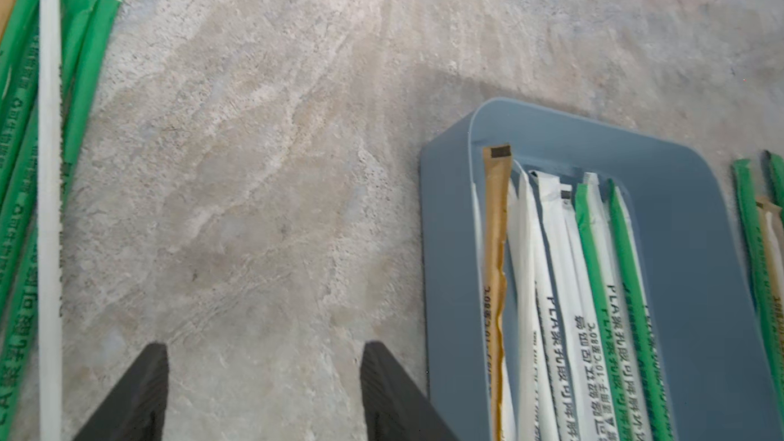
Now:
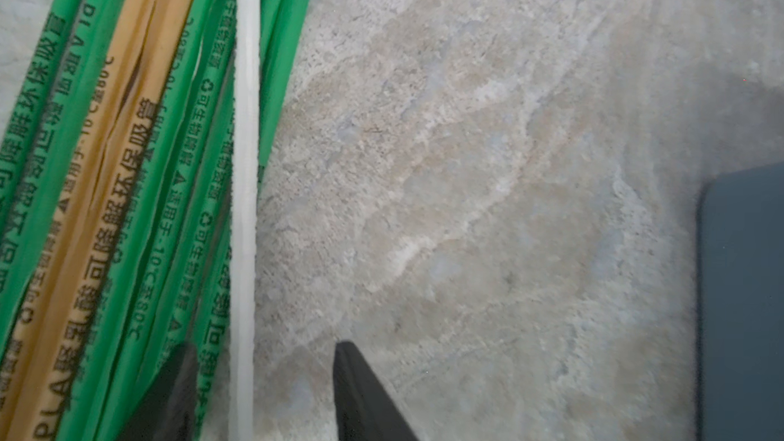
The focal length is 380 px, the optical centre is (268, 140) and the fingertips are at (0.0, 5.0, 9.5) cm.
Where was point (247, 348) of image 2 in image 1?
[51, 305]
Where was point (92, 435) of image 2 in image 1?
out of view
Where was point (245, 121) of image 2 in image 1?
[46, 129]
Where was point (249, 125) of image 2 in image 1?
[50, 132]
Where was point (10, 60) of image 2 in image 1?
out of view
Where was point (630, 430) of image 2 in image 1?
[378, 328]
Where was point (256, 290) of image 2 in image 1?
[63, 261]
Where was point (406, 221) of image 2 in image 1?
[199, 195]
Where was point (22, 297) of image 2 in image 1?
out of view
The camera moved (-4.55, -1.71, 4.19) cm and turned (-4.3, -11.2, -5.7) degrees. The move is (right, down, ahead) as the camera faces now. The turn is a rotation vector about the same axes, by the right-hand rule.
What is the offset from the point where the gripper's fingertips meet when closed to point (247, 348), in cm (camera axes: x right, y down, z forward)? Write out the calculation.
Same point in image 1: (51, 305)
Lens distortion: small
With the camera's turn undone = (51, 305) rotated by (4.3, 11.2, 5.7) degrees = (133, 243)
Shift in x = 133 − 247 = -114 px
Pixels from centre = 133 − 268 = -135 px
Depth = (focal length × move right − pixels from centre × move ahead) / shift = (380 × (-4.55) − (-135) × 4.19) / (-114) = (-1729 − (-565.65)) / (-114) = -1163.35 / (-114) = 10.2 cm
Right of the camera ≈ -0.6 cm
Down from the camera ≈ 5.2 cm
From the fingertips = (right, down, depth) − fingertips = (-0.6, 5.2, 10.2) − (0.0, 5.0, 9.5) = (-0.6, 0.2, 0.7) cm
If I closed now, would that point be between the fingertips? maybe
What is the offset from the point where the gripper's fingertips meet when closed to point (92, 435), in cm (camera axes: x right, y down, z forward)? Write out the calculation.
Same point in image 1: out of view, so can't triangulate
Estimated depth ≈ 10.0 cm
Right of the camera ≈ -4.7 cm
Down from the camera ≈ 7.3 cm
From the fingertips = (right, down, depth) − fingertips = (-4.7, 7.3, 10.0) − (0.0, 5.0, 9.5) = (-4.7, 2.3, 0.5) cm
If I closed now, would that point be between the fingertips? no
